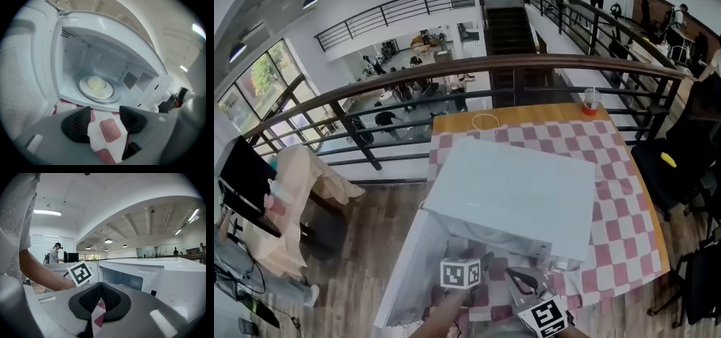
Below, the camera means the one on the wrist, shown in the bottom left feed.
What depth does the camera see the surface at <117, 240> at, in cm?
roughly 534.7 cm

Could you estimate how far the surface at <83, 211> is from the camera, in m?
roughly 2.186 m

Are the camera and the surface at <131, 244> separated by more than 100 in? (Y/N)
Y

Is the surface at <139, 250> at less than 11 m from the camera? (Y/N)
Y

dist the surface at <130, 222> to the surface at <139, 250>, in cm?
roughly 292.0 cm

